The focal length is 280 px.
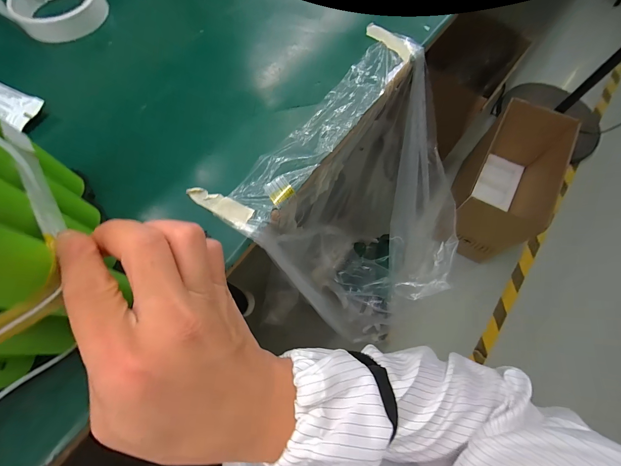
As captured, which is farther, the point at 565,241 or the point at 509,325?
the point at 509,325

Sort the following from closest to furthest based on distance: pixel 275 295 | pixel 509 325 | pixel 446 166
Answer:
pixel 275 295, pixel 446 166, pixel 509 325

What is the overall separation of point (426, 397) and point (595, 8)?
6.746ft

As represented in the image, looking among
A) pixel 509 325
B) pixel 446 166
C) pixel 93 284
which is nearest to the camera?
pixel 93 284

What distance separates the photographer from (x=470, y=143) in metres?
0.997

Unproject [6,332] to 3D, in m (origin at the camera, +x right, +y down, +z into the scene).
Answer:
(-0.143, 0.047, 0.133)

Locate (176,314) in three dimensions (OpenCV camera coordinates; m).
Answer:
(-0.062, 0.037, 0.131)

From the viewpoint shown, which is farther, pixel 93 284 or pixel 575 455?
pixel 575 455

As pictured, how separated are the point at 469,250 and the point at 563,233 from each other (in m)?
0.767

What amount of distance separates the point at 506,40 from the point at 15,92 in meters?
1.172

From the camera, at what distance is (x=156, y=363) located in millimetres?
120

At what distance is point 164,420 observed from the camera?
12.2 cm

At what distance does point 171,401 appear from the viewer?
0.122 m

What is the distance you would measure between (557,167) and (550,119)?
0.189m

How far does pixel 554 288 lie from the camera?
4.208 ft

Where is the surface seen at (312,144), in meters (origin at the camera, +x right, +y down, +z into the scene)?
(0.001, -0.080, 0.255)

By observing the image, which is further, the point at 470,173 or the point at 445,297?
the point at 445,297

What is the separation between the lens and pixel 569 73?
1.574m

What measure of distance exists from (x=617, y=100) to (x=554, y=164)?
0.616 meters

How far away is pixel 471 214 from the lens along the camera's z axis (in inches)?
31.04

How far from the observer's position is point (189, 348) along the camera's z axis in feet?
0.428

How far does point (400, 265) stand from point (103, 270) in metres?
0.498

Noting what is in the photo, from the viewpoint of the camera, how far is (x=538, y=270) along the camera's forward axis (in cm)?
139.2
